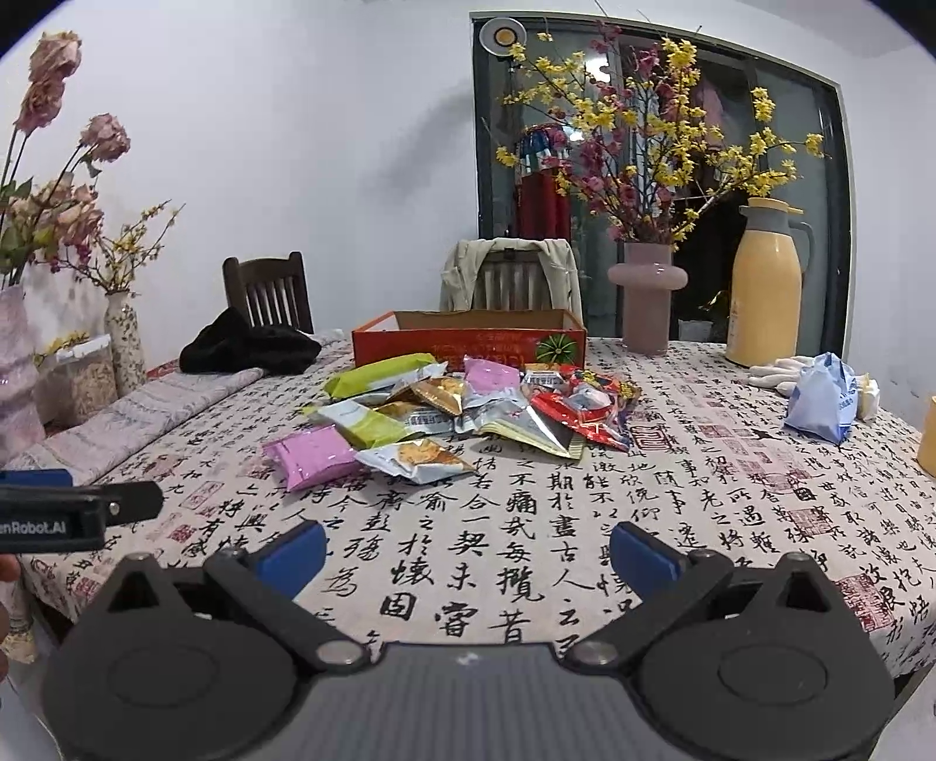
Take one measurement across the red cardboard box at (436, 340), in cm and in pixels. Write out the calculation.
Real size: about 32.3 cm
Edges: (353, 342), (585, 337)
Size in pixels = sqrt((585 - 353)^2 + (342 - 337)^2) = 232 px
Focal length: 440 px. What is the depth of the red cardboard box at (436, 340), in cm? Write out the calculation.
Depth = focal length * real size / size in pixels = 440 * 32.3 / 232 = 61.3 cm
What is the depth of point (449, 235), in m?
2.013
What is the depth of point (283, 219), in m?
1.276
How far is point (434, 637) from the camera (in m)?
0.193
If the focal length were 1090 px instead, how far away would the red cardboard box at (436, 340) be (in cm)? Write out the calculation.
Depth = focal length * real size / size in pixels = 1090 * 32.3 / 232 = 151.8 cm
